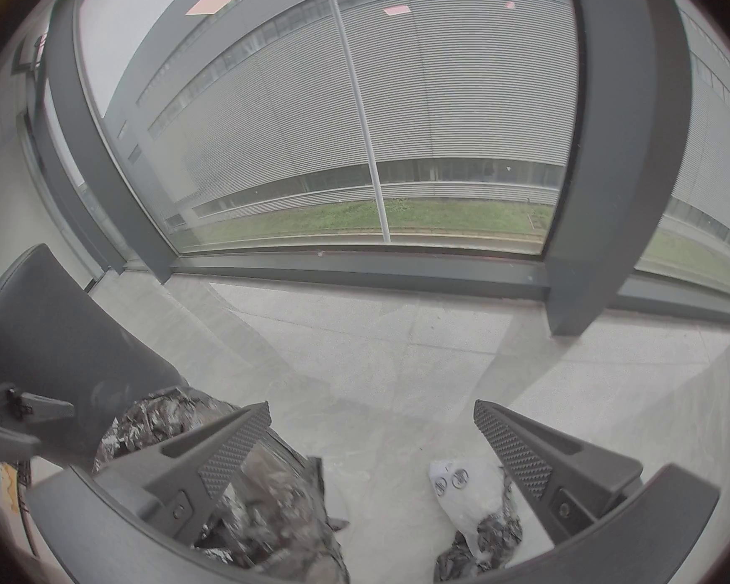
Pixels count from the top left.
Need the closer of the spot at pixel [447, 264] and the spot at pixel [277, 411] to the camera.
The spot at pixel [277, 411] is nearer.
From this vantage point, how far off is the spot at pixel [381, 275]?
I'd say 46.1 centimeters.
How far from the camera would you say the spot at pixel [234, 280] is?
66.5 centimeters or so.
